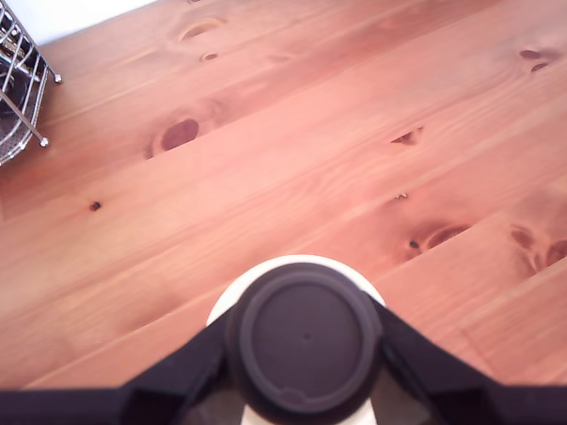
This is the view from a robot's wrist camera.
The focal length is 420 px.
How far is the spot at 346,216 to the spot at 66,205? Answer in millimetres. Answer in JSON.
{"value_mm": 223}
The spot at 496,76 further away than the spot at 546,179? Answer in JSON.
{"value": true}
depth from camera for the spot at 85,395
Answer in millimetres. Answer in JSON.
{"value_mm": 56}
